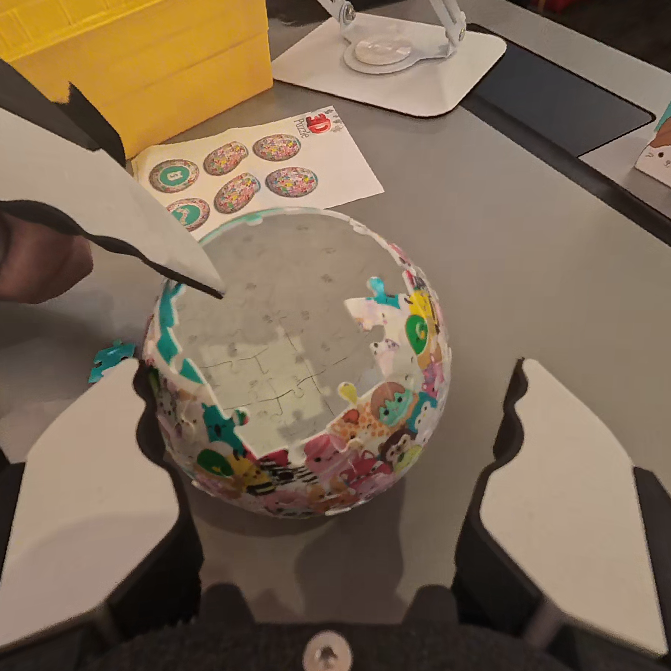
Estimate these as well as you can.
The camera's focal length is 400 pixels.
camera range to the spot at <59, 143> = 5.1 in
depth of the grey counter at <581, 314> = 10.5 in
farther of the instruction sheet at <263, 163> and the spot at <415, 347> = The instruction sheet at <263, 163>
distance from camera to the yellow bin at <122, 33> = 13.9 in
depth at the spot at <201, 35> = 15.5 in
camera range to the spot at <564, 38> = 18.6 in
